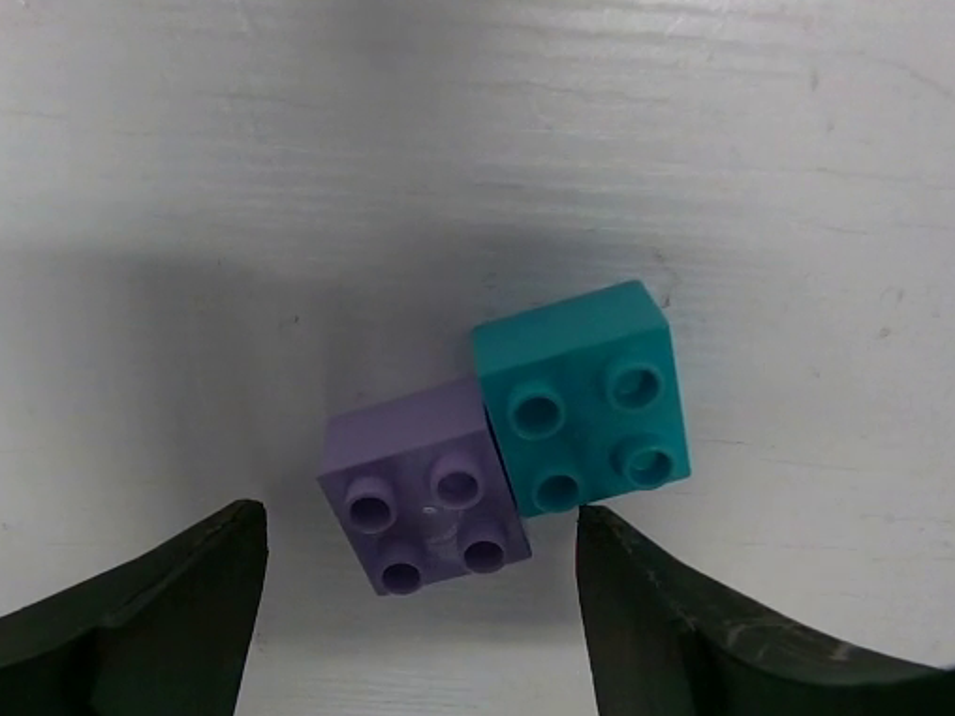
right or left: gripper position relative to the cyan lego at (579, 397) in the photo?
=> left
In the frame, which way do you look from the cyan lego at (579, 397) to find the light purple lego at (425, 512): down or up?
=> down
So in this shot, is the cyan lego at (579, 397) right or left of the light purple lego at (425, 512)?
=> right
